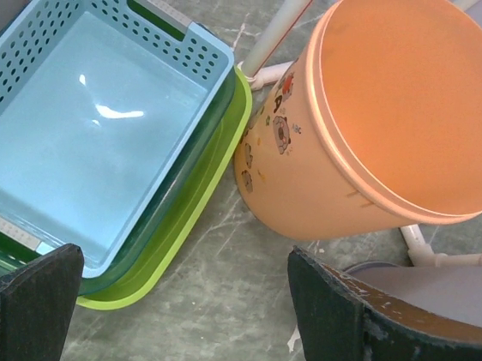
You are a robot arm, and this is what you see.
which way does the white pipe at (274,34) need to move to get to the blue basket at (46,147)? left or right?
left

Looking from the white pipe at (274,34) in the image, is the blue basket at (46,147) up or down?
down

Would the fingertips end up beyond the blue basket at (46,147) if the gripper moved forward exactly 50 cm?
yes

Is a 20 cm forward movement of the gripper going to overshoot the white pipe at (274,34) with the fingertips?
no

